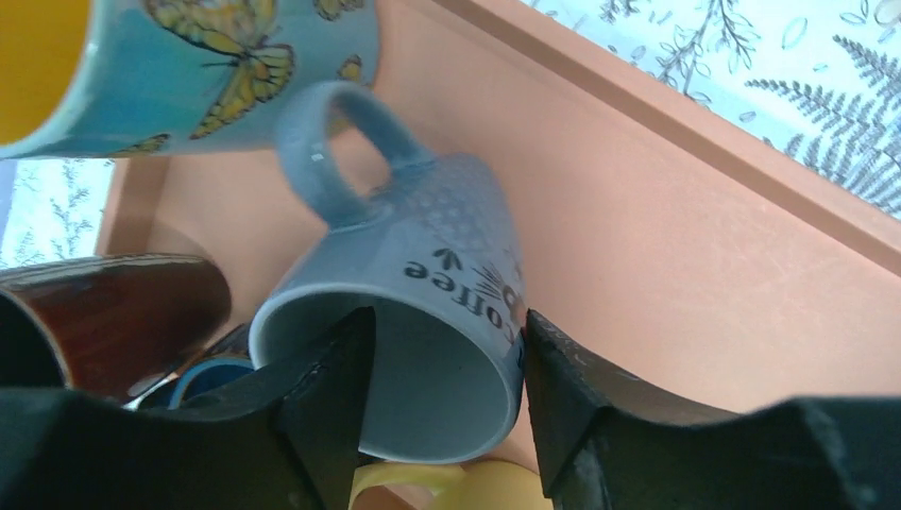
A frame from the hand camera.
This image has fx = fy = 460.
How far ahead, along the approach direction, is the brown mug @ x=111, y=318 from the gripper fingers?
0.8 cm.
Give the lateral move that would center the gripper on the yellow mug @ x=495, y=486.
2.0 cm right.
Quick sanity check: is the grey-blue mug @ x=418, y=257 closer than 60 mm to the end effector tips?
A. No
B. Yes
B
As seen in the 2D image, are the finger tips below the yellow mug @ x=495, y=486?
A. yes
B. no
B
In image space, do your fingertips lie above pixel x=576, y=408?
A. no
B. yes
B
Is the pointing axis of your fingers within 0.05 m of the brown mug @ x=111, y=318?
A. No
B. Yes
A
